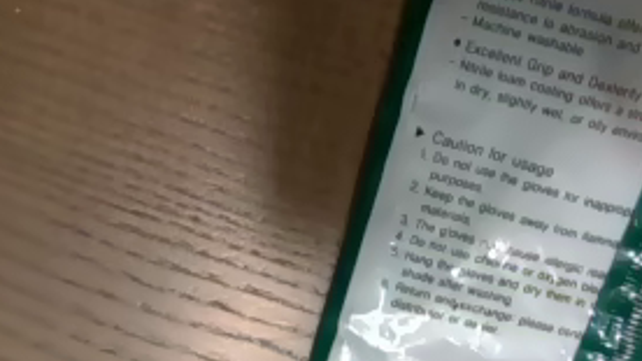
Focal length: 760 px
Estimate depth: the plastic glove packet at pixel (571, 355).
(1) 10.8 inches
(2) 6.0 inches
2
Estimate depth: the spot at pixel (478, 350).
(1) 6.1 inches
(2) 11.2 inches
1
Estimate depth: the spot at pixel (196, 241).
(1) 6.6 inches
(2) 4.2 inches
1
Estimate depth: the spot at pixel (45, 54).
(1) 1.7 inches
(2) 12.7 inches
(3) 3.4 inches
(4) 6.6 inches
4
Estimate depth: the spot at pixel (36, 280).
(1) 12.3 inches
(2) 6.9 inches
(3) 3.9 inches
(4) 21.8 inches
2
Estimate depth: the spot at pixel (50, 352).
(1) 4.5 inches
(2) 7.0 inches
2
